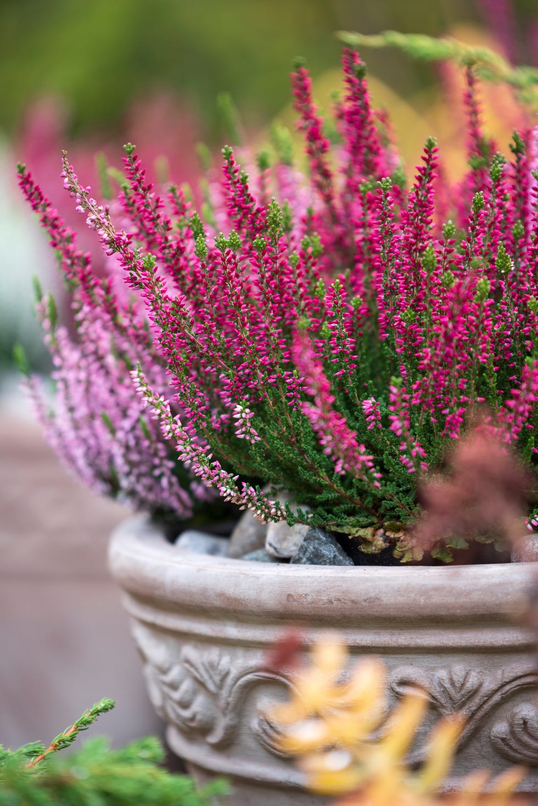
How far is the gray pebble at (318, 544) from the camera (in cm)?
110.6
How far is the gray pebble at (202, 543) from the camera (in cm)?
124.4
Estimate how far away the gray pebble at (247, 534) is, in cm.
120.1
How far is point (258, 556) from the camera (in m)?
1.162
